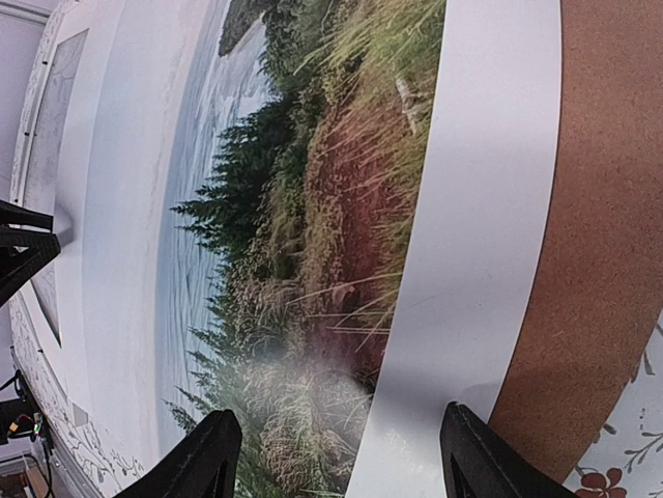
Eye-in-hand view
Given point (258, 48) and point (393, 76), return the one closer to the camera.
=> point (393, 76)
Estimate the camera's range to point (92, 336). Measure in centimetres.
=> 22.1
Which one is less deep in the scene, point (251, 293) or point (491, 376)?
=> point (491, 376)
